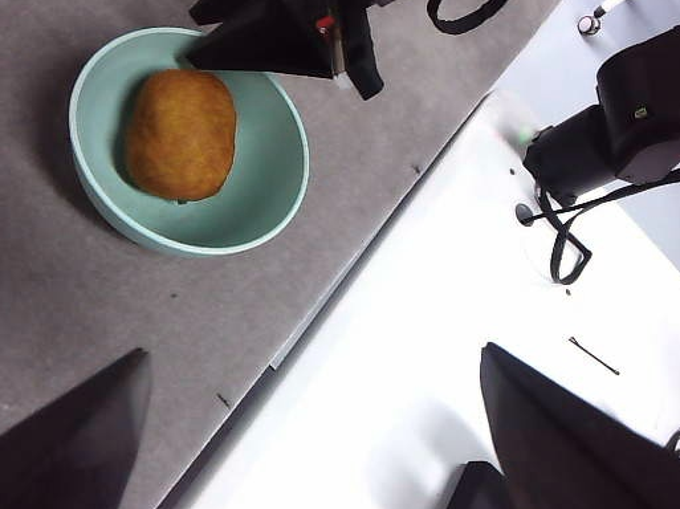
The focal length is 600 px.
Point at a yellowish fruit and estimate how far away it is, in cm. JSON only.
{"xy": [180, 135], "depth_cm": 29.3}
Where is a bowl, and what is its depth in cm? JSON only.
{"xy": [268, 184], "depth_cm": 33.3}
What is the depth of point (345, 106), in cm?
42.4
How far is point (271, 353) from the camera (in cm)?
33.4
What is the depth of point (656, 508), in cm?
6.9
